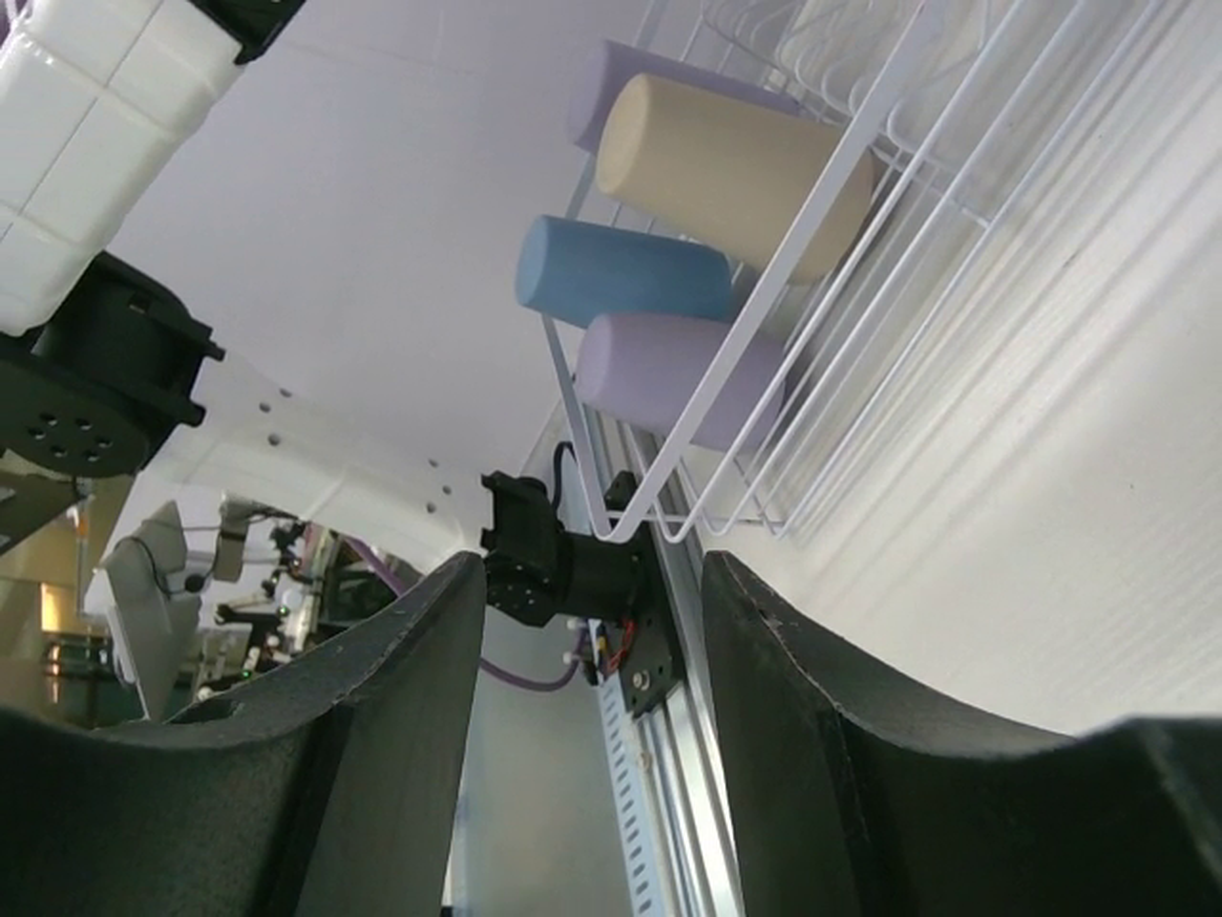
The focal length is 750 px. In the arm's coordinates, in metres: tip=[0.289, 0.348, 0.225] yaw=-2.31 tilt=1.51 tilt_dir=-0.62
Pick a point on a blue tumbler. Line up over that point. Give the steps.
Blue tumbler: at (621, 266)
Going straight down, the gripper lands at: (1185, 698)
Error right in the image ≈ -0.168 m
Error up in the image ≈ 0.295 m
Image right, in the arm's axes = (cos(yaw), sin(yaw)) = (cos(-2.31), sin(-2.31)) = (-0.674, -0.739)
Image up, in the arm's axes = (-sin(yaw), cos(yaw)) = (0.739, -0.674)
Move = error right × image right + error up × image up = -0.168 × (-0.674, -0.739) + 0.295 × (0.739, -0.674) = (0.331, -0.075) m
New position = tip + move = (0.289, 0.348) + (0.331, -0.075) = (0.620, 0.273) m
Length of the move = √(0.331² + (-0.075)²) = 0.339 m
Lined up to begin with (within 0.02 m)? 0.339 ≥ 0.02, so no
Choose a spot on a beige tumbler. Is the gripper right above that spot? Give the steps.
Beige tumbler: at (736, 172)
Going straight down, the gripper lands at: (1185, 698)
Error right in the image ≈ -0.056 m
Error up in the image ≈ 0.257 m
Image right, in the arm's axes = (cos(yaw), sin(yaw)) = (cos(-2.31), sin(-2.31)) = (-0.674, -0.739)
Image up, in the arm's axes = (-sin(yaw), cos(yaw)) = (0.739, -0.674)
Move = error right × image right + error up × image up = -0.056 × (-0.674, -0.739) + 0.257 × (0.739, -0.674) = (0.228, -0.132) m
New position = tip + move = (0.289, 0.348) + (0.228, -0.132) = (0.517, 0.216) m
Length of the move = √(0.228² + (-0.132)²) = 0.263 m
Lined up (within 0.02 m)? 0.263 ≥ 0.02, so no
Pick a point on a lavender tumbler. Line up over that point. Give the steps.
Lavender tumbler: at (678, 373)
Going straight down, the gripper lands at: (1185, 698)
Error right in the image ≈ -0.144 m
Error up in the image ≈ 0.201 m
Image right, in the arm's axes = (cos(yaw), sin(yaw)) = (cos(-2.31), sin(-2.31)) = (-0.674, -0.739)
Image up, in the arm's axes = (-sin(yaw), cos(yaw)) = (0.739, -0.674)
Move = error right × image right + error up × image up = -0.144 × (-0.674, -0.739) + 0.201 × (0.739, -0.674) = (0.246, -0.029) m
New position = tip + move = (0.289, 0.348) + (0.246, -0.029) = (0.535, 0.319) m
Length of the move = √(0.246² + (-0.029)²) = 0.248 m
Lined up to begin with (within 0.02 m)? 0.248 ≥ 0.02, so no
